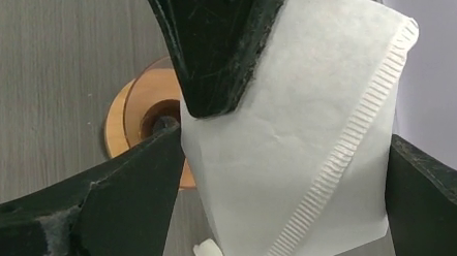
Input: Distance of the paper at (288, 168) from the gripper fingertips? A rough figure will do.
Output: About 3 centimeters
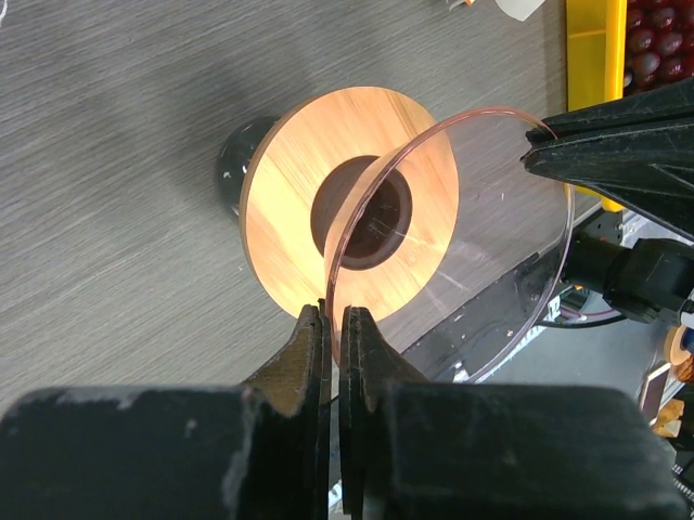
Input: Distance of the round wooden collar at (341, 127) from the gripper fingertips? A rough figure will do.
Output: About 9 centimeters
